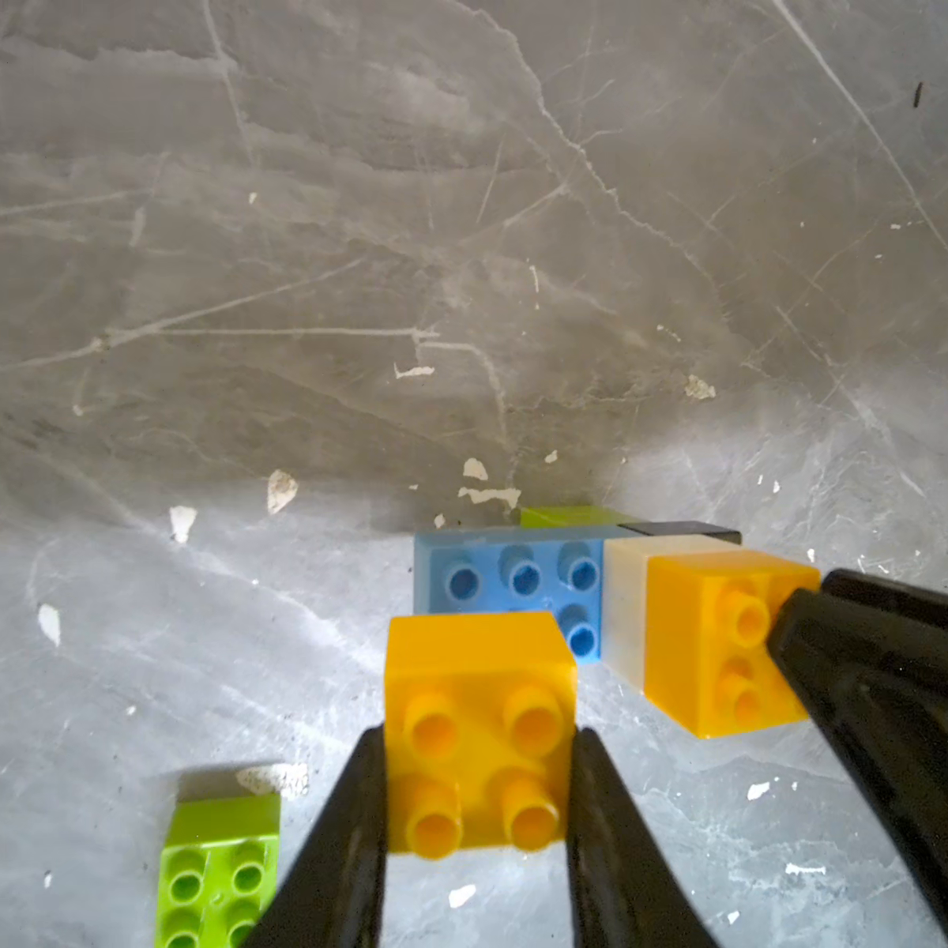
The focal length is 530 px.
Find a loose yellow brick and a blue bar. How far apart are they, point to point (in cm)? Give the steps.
Loose yellow brick: at (478, 681), depth ~ 8.4 cm
Blue bar: at (504, 580), depth ~ 13.3 cm
Difference across the image ~ 0.9 cm
Depth difference = 13.3 - 8.4 = 4.9 cm
Distance = sqrt(difference across the image**2 + depth difference**2) = sqrt(0.9**2 + 4.9**2) = 5.0 cm
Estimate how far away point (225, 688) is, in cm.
16.8
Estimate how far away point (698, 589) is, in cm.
10.6
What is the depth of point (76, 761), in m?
0.16
